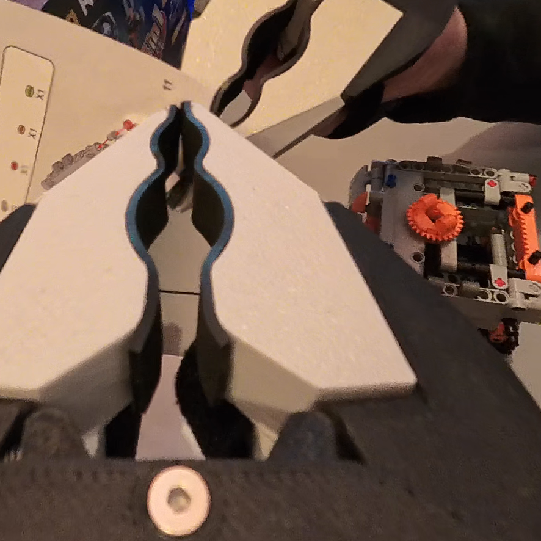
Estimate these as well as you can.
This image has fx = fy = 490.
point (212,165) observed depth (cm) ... 10
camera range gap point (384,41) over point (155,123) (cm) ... 5
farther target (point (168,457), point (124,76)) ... point (168,457)
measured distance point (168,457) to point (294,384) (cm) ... 32
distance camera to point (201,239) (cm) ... 43
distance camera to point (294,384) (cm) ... 7
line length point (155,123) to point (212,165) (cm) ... 2
